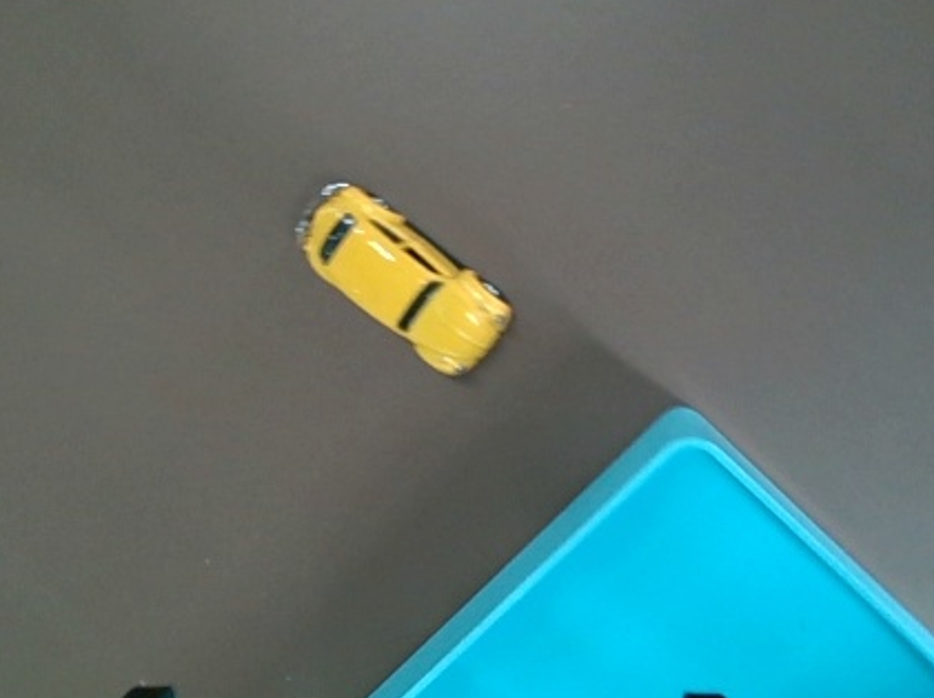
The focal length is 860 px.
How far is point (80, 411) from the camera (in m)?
0.478
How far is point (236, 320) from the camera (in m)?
0.450
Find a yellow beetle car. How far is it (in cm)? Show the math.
Location: (362, 247)
Edges: (309, 206), (491, 348)
Span in the image = √((491 − 309)² + (348 − 206)²) = 231 px
Actual span ≈ 10.6 cm
Distance = focal length × actual span / span in the image = 860 × 10.6 / 231 = 39.5 cm
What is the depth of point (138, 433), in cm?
47.5
